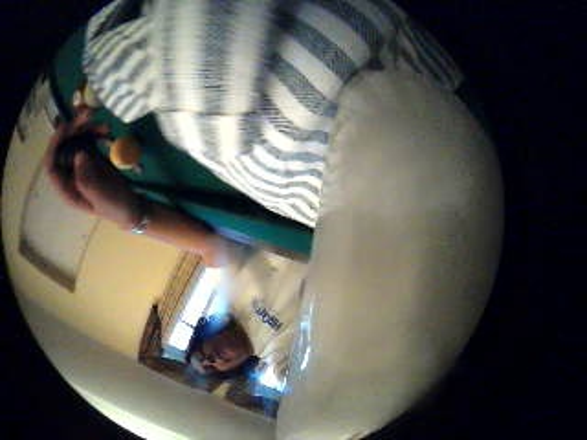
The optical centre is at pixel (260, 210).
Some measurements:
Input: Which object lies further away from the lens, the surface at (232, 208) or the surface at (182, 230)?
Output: The surface at (182, 230) is more distant.
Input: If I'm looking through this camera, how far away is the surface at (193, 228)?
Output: It's 0.28 m away.
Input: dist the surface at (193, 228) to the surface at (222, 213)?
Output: My estimate is 0.13 m.
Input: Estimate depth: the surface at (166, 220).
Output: Close to 0.22 m.
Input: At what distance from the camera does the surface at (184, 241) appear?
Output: It's 0.27 m away.
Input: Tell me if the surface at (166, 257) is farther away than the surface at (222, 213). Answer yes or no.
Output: yes
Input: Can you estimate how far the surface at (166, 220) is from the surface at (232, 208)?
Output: Just about 0.14 m.
